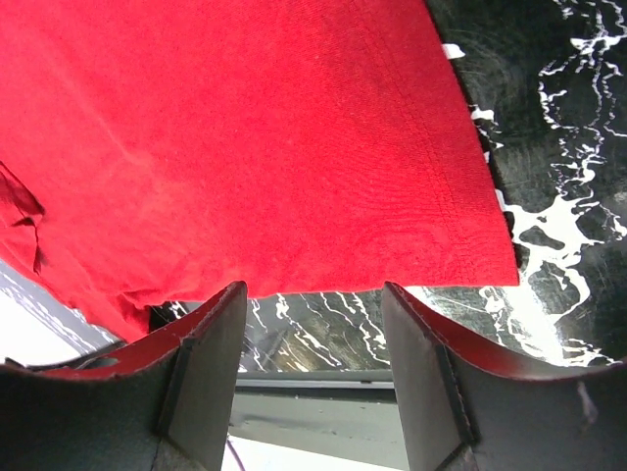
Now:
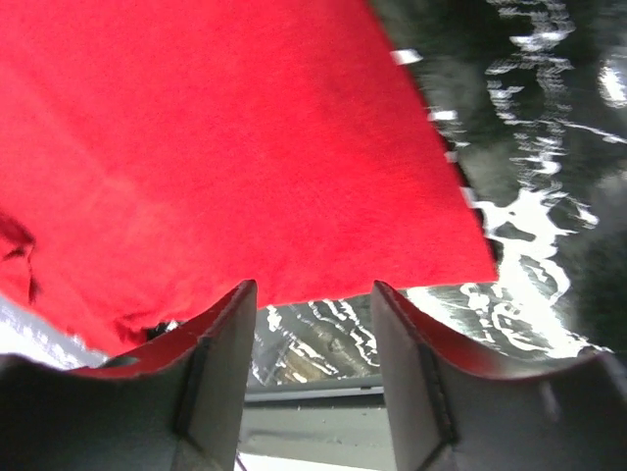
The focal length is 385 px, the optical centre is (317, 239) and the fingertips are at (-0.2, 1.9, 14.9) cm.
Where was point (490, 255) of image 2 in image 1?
[515, 260]
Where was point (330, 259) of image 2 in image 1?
[349, 252]
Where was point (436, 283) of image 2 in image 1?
[455, 283]
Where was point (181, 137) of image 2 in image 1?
[207, 117]
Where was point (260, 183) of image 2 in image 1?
[284, 169]
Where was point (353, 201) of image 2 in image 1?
[379, 195]
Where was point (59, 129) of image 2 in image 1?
[81, 98]
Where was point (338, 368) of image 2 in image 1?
[341, 360]
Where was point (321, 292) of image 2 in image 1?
[335, 284]
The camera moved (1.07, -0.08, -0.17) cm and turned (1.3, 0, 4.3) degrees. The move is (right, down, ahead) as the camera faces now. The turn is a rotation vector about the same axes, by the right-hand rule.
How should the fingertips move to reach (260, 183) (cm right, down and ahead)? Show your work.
In image 1: (284, 169)
Lens distortion: small
With the camera's turn undone = (284, 169) rotated by (-1.3, 0, -4.3) degrees = (279, 181)
Shift in x = 279 - 260 = 19 px
Pixels from centre = 279 - 317 = -38 px
Depth = (focal length · move right - pixels from centre · move ahead) / shift = (385 · 1.07 - (-38) · (-0.17)) / 19 = (411.95 - 6.46) / 19 = 405.49 / 19 = 21.3 cm
Right of the camera = (x - centre x) · depth / focal length = (260 - 317) · 21.3 / 385 = -3.2 cm
Down from the camera = (y - centre y) · depth / focal length = (183 - 239) · 21.3 / 385 = -3.1 cm
Offset = (right, down, depth) - fingertips = (-3.2, -3.1, 21.3) - (-0.2, 1.9, 14.9) = (-3.0, -5.0, 6.4) cm
Between the fingers? no
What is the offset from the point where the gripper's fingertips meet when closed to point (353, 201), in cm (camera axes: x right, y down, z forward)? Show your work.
In image 1: (379, 195)
Lens distortion: small
With the camera's turn undone = (379, 195) rotated by (-1.3, 0, -4.3) degrees = (376, 199)
Shift in x = 376 - 353 = 23 px
Pixels from centre = 376 - 317 = 59 px
Depth = (focal length · move right - pixels from centre · move ahead) / shift = (385 · 1.07 - 59 · (-0.17)) / 23 = (411.95 - (-10.03)) / 23 = 421.98 / 23 = 18.3 cm
Right of the camera = (x - centre x) · depth / focal length = (353 - 317) · 18.3 / 385 = 1.7 cm
Down from the camera = (y - centre y) · depth / focal length = (201 - 239) · 18.3 / 385 = -1.8 cm
Offset = (right, down, depth) - fingertips = (1.7, -1.8, 18.3) - (-0.2, 1.9, 14.9) = (1.9, -3.7, 3.4) cm
Between the fingers? no
